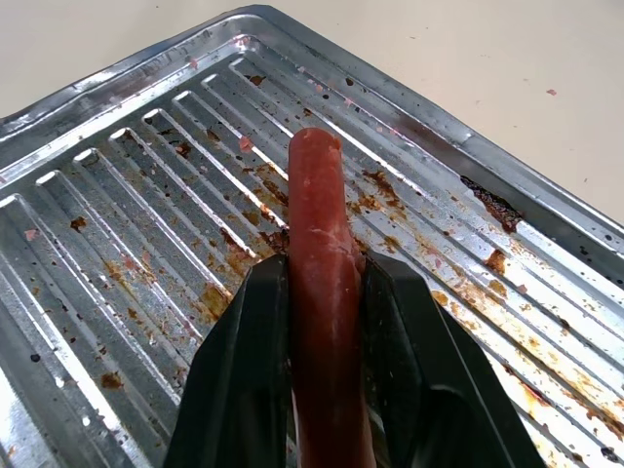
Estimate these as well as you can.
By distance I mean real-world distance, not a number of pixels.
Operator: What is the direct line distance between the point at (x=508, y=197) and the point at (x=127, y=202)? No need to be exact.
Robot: Approx. 124 millimetres.
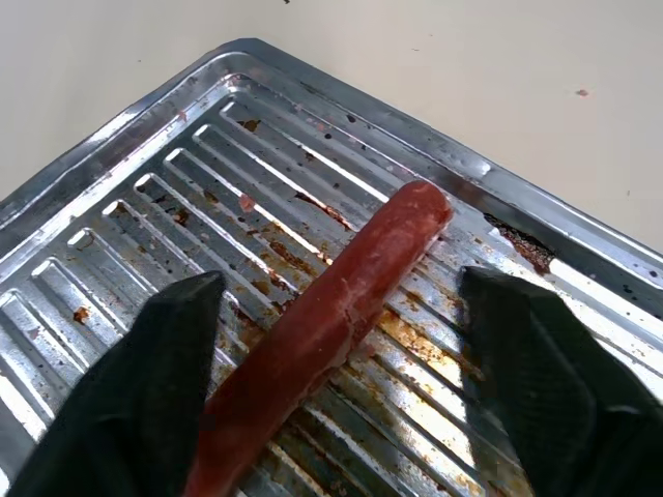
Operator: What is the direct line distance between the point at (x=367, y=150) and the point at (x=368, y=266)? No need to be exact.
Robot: Approx. 50 millimetres.
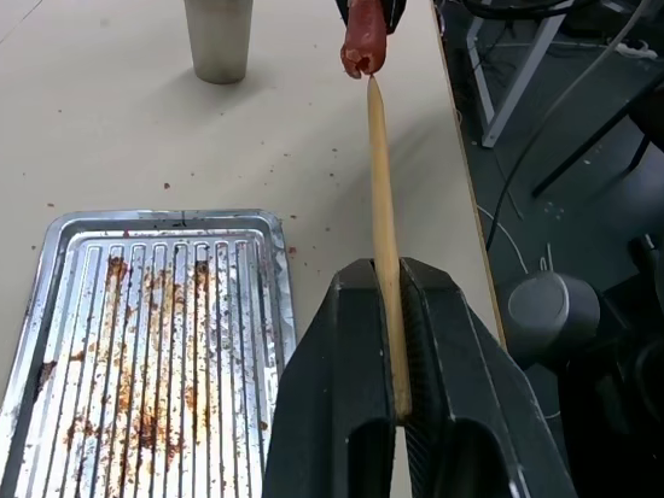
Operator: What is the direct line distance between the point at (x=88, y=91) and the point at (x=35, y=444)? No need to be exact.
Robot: Approx. 284 millimetres.
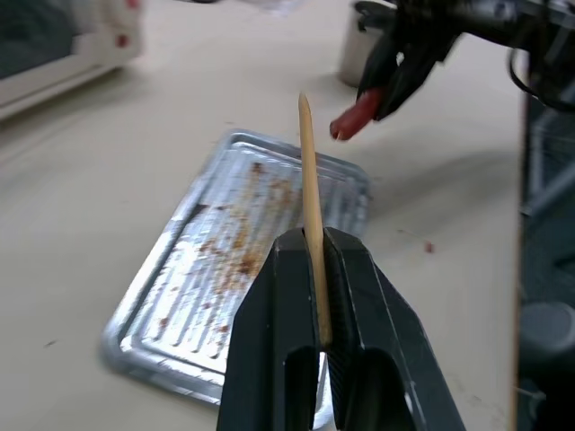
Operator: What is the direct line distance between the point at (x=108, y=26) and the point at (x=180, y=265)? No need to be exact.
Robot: Approx. 235 millimetres.
